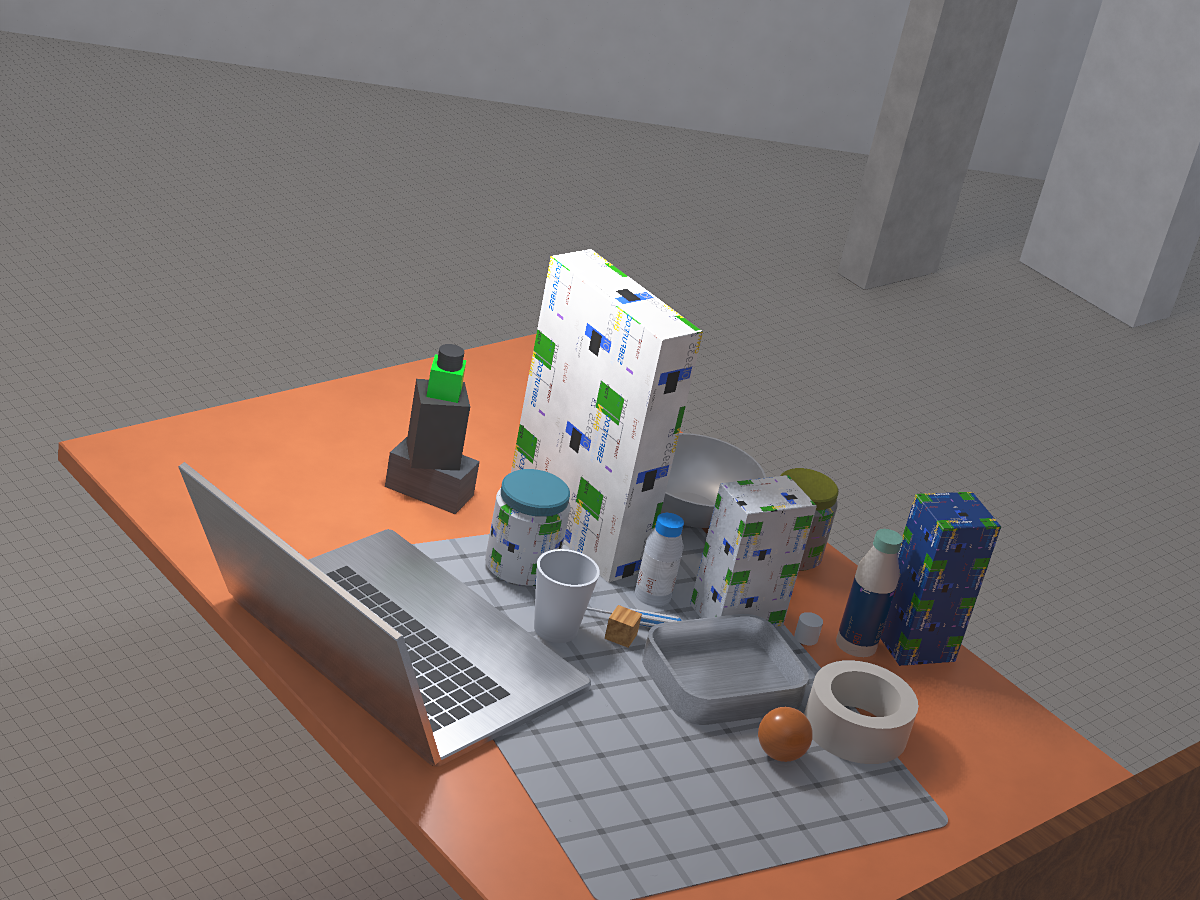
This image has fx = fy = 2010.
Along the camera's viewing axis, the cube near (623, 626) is 2.2 meters out.
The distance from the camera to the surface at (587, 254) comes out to 2.3 meters.
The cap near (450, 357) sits 2.3 meters from the camera.
